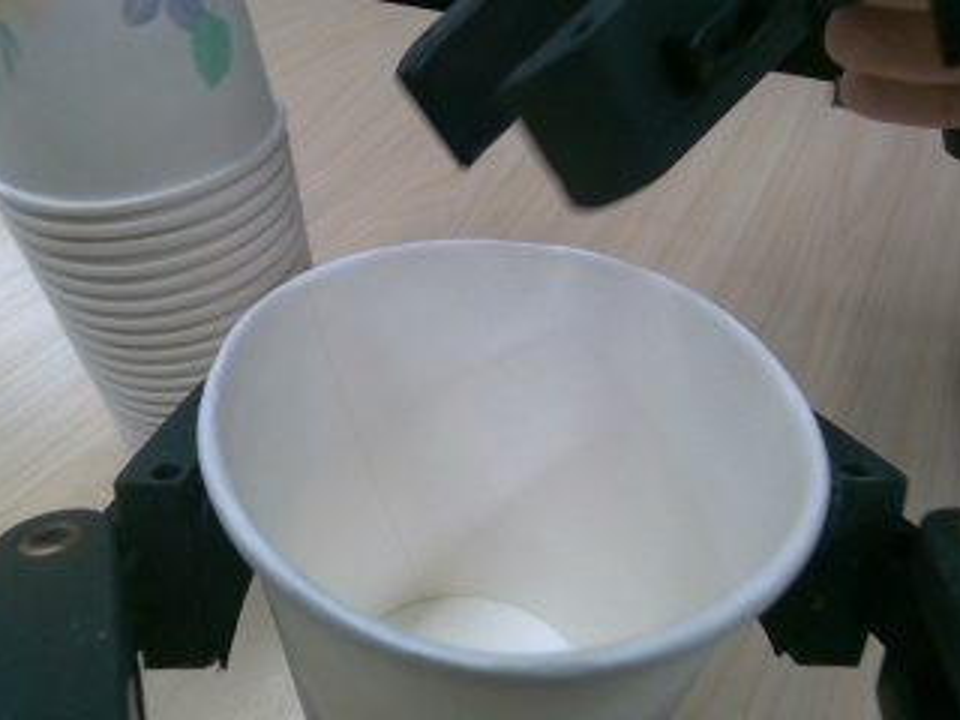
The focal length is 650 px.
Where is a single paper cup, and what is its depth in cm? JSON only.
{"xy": [514, 481], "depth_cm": 10.7}
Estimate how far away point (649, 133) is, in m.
0.084
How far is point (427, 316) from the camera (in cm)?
9.4
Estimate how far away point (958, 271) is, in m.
0.274
